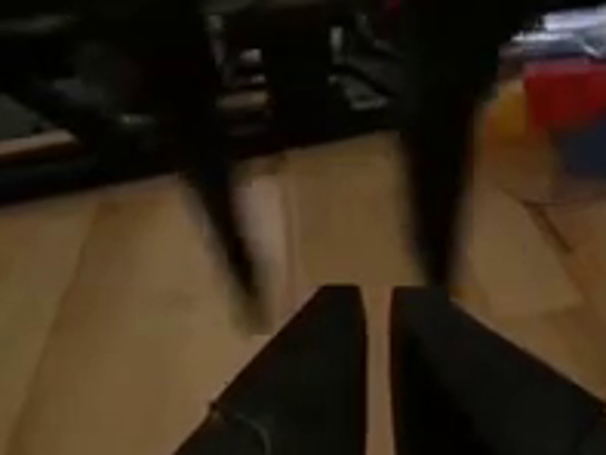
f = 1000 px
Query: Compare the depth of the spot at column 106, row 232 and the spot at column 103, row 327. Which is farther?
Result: That's the spot at column 106, row 232.
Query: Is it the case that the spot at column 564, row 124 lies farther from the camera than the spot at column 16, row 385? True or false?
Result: True
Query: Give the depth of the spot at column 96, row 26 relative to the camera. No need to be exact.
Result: Around 9 in.
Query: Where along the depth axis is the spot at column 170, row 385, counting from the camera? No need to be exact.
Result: It's 19 in away.
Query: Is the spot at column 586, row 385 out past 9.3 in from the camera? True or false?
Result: True
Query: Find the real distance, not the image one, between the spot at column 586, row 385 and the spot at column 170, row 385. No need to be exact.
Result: It comes to 7 in.
